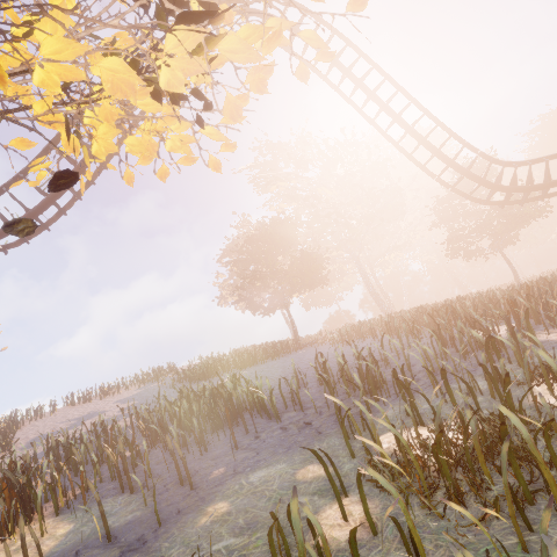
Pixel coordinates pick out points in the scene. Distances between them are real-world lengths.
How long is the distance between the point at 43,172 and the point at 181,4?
344cm

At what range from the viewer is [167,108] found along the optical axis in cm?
532

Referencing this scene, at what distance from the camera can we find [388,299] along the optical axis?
1897 inches

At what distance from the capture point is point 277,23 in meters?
5.80

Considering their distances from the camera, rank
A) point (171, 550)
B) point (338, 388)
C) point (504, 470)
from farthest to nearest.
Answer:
point (338, 388)
point (171, 550)
point (504, 470)

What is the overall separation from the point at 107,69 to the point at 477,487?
20.6ft

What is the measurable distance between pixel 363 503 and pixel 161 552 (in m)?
2.97

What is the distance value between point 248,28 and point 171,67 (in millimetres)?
1222

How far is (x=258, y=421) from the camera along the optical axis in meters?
10.1

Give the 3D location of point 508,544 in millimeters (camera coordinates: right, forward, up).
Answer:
(2062, 3445, -2371)

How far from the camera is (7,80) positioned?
144 inches

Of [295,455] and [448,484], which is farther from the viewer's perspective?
[295,455]

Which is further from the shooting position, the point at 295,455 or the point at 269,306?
the point at 269,306

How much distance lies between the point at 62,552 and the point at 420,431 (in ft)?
20.1

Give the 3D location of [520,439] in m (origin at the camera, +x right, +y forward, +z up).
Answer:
(3.27, 5.12, -2.15)

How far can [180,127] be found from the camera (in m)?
6.53

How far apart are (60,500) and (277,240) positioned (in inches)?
1049

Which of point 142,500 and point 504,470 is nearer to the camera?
point 504,470

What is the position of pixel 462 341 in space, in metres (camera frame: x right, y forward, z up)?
(5.03, 10.24, -1.70)

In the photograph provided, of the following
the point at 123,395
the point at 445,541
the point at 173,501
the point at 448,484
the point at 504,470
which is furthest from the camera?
the point at 123,395

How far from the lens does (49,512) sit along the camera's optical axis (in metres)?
8.39

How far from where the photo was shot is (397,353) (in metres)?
12.1

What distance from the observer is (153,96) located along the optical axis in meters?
4.35
